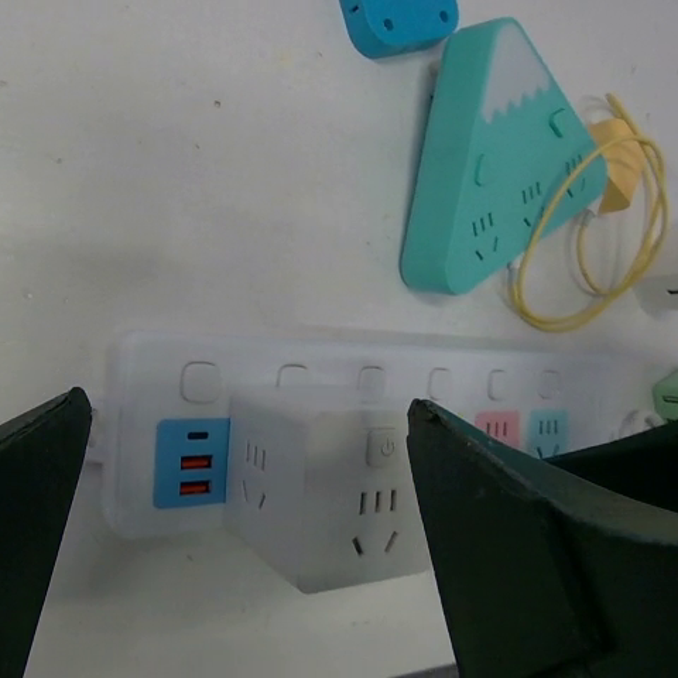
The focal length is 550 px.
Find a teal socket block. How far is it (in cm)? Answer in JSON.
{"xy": [507, 137], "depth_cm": 27.6}
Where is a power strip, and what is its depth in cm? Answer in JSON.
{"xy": [551, 403], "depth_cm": 31.2}
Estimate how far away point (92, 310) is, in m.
0.225
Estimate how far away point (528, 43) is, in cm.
27.2
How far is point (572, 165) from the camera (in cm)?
30.8
